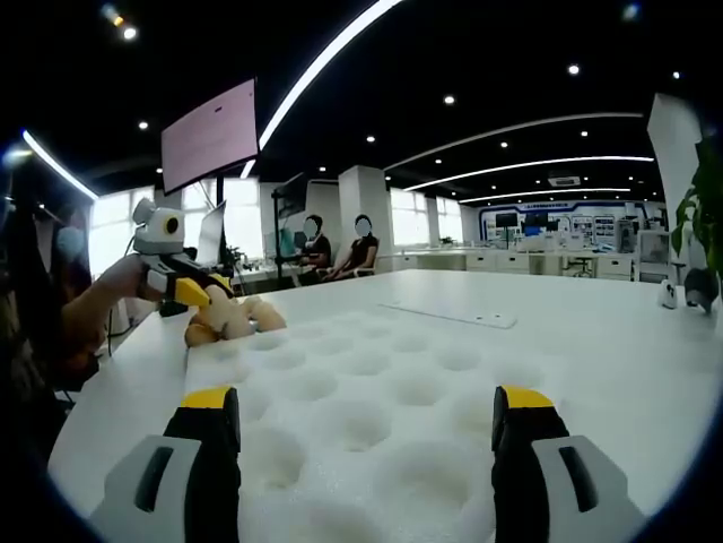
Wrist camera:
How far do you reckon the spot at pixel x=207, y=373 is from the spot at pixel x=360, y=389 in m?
Estimated: 0.136 meters.
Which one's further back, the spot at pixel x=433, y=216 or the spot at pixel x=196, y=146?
The spot at pixel x=433, y=216 is more distant.
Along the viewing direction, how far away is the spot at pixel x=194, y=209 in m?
The spot at pixel x=194, y=209 sits about 3.843 meters away.
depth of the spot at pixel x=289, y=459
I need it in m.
I'd estimate 0.087 meters.
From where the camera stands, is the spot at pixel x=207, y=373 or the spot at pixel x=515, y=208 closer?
The spot at pixel x=207, y=373 is closer to the camera.
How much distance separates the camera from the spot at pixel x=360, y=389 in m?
The spot at pixel x=360, y=389 sits about 0.152 meters away.
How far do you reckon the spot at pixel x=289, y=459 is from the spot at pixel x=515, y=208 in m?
They're about 7.511 meters apart.
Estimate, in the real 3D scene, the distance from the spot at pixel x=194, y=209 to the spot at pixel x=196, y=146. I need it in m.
Around 4.263 meters.
